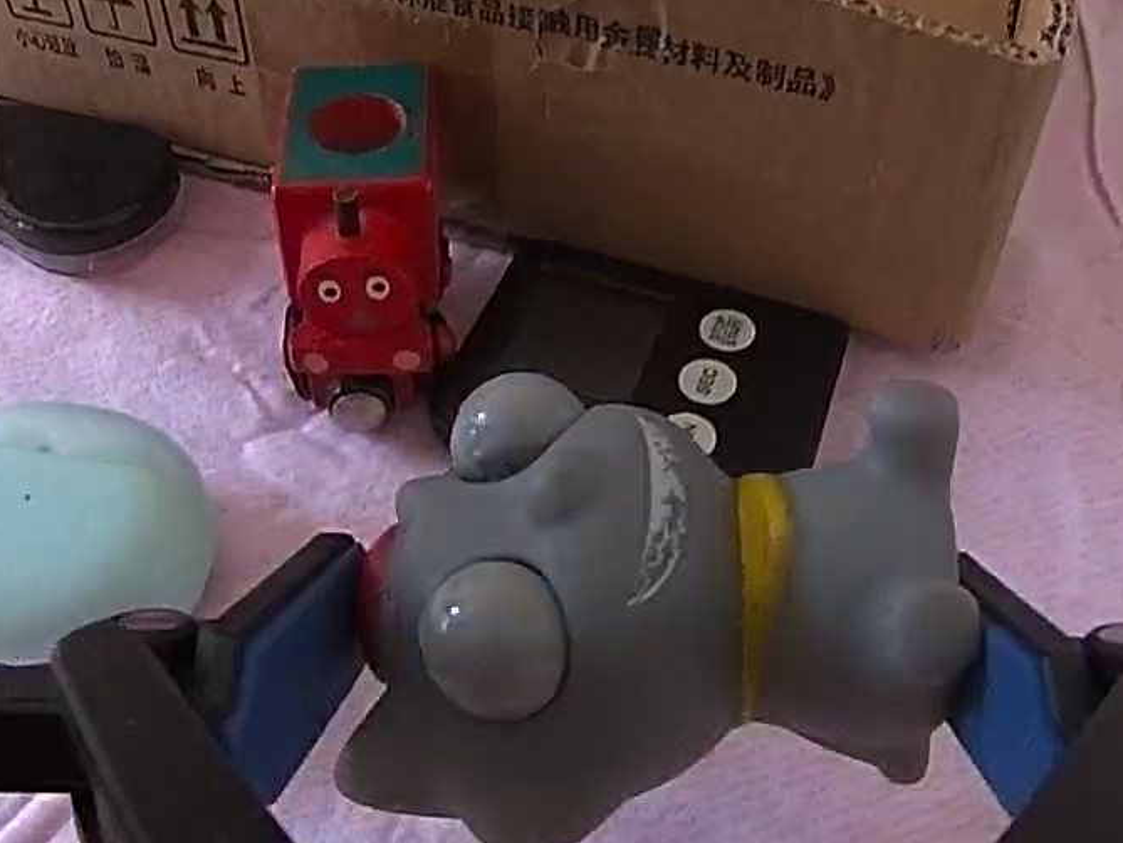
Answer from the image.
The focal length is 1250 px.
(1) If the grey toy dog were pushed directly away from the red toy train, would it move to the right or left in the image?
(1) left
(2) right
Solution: (2) right
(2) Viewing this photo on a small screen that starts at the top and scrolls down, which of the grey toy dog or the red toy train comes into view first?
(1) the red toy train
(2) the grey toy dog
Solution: (1) the red toy train
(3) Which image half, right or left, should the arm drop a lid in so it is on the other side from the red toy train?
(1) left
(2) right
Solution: (2) right
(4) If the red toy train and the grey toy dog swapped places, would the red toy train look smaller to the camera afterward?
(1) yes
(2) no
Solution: (2) no
